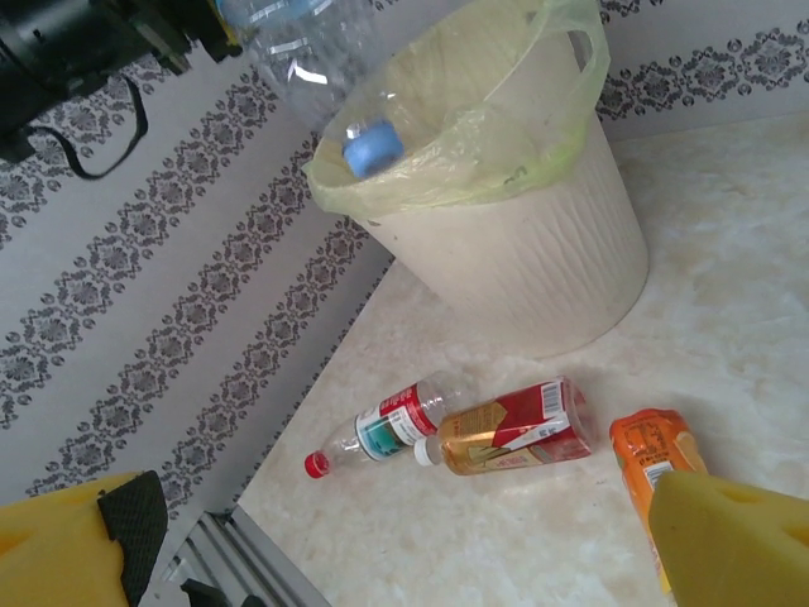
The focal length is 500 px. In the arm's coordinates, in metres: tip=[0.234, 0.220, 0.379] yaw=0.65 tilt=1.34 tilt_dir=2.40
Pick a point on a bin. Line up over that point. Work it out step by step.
Bin: pixel (531, 253)
Where the gripper would land: below the picture
Error right in the picture ≈ -0.011 m
Error up in the picture ≈ 0.310 m
Picture right, in the arm's axes = (cos(yaw), sin(yaw)) = (cos(0.65), sin(0.65)) = (0.796, 0.605)
Picture up, in the arm's axes = (-sin(yaw), cos(yaw)) = (-0.605, 0.796)
Move = error right × picture right + error up × picture up = -0.011 × (0.796, 0.605) + 0.310 × (-0.605, 0.796) = (-0.196, 0.240) m
New position = tip + move = (0.234, 0.220) + (-0.196, 0.240) = (0.038, 0.460) m
Distance to move = √((-0.196)² + 0.240²) = 0.310 m
Lined up before the move (within 0.02 m)? 0.310 ≥ 0.02, so no
